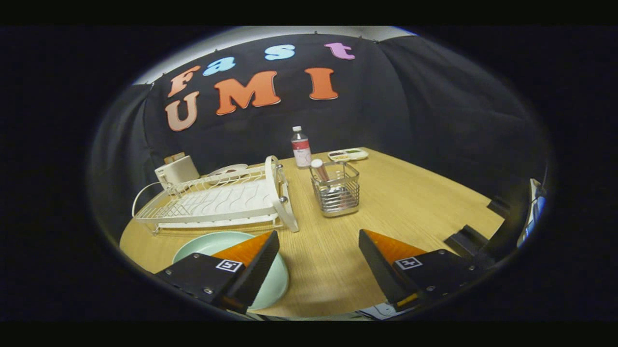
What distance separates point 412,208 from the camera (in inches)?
10.35

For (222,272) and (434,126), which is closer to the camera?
(222,272)

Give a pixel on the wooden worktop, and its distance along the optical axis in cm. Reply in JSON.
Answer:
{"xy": [410, 202], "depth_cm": 28.3}

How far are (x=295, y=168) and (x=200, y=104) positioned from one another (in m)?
0.671

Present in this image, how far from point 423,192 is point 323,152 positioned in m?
0.568

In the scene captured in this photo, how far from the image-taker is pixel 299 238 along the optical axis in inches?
9.70

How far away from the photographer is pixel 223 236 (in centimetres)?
22.4

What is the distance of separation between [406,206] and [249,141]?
74.8 centimetres

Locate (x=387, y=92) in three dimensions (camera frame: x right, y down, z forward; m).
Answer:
(0.443, -0.589, 0.712)

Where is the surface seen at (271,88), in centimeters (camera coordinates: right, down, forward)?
(-19.8, -51.4, 63.4)

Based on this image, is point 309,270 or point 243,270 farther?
point 309,270

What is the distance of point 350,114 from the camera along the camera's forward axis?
76.1 cm

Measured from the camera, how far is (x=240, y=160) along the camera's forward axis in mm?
776

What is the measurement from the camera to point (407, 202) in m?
0.287

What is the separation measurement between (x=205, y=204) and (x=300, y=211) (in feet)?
0.972

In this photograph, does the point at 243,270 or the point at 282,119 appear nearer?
the point at 243,270

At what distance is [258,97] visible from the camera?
0.643 metres

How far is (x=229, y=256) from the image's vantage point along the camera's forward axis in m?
0.091
